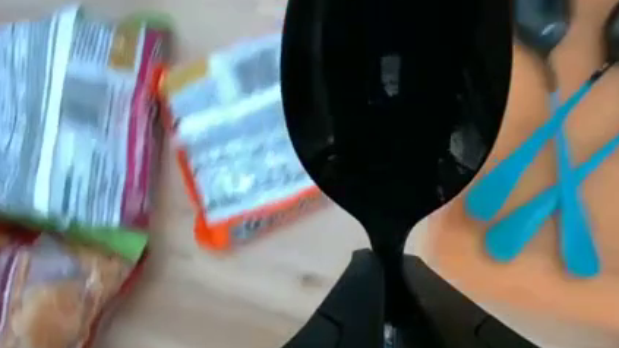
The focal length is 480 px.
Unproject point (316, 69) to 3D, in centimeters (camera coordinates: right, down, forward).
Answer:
(0.2, -2.0, 9.2)

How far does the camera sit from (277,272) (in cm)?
27.7

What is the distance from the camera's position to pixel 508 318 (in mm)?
257

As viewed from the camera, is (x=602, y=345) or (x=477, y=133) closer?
(x=477, y=133)

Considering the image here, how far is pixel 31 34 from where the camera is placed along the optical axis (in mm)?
278

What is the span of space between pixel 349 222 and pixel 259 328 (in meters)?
0.08

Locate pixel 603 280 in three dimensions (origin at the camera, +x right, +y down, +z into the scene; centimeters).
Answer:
(16.9, 6.1, 25.7)

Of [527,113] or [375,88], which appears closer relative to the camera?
[375,88]

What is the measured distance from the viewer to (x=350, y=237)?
27.8 centimetres

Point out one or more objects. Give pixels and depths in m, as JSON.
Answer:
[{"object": "black spoon", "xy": [392, 67], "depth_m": 0.090}, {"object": "orange-edged food packet", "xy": [231, 145], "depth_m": 0.272}, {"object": "green-edged packet", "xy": [51, 113], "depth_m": 0.266}]

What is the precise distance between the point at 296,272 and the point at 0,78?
19.6 centimetres

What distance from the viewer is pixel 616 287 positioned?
0.26 metres

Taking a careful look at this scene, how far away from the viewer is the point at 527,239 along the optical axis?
264mm

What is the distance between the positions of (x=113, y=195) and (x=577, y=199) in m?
0.26

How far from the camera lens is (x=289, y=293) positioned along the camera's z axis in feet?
0.90

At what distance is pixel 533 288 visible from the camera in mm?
260

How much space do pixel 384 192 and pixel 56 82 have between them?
236 millimetres

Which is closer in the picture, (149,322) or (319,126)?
(319,126)
